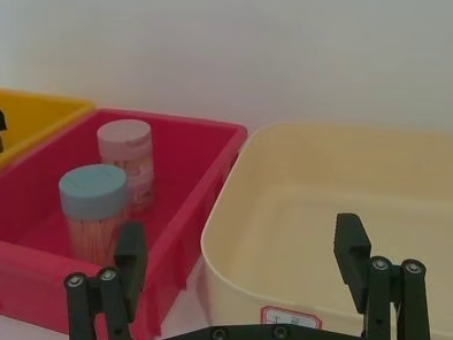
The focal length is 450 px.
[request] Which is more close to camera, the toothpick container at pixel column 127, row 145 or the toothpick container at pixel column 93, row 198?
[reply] toothpick container at pixel column 93, row 198
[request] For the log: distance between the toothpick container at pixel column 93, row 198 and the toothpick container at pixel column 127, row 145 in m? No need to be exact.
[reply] 0.09
